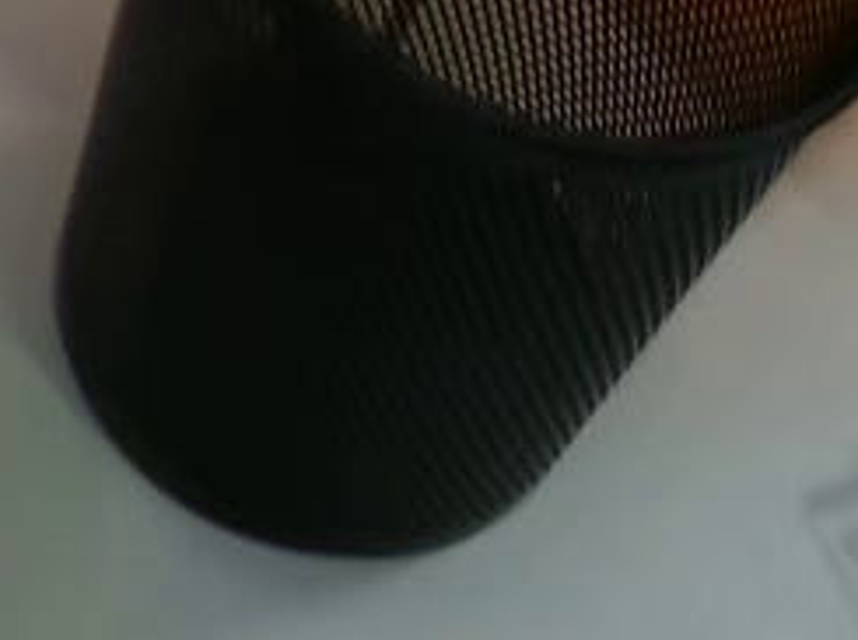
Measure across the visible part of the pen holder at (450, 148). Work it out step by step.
Real size ≈ 7.9 cm
Opposite edges: (118, 24), (782, 168)
Size in pixels = √((782 − 118)² + (168 − 24)²) = 679 px
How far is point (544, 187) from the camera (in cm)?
21.4
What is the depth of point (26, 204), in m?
0.304
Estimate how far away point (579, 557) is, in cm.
31.1
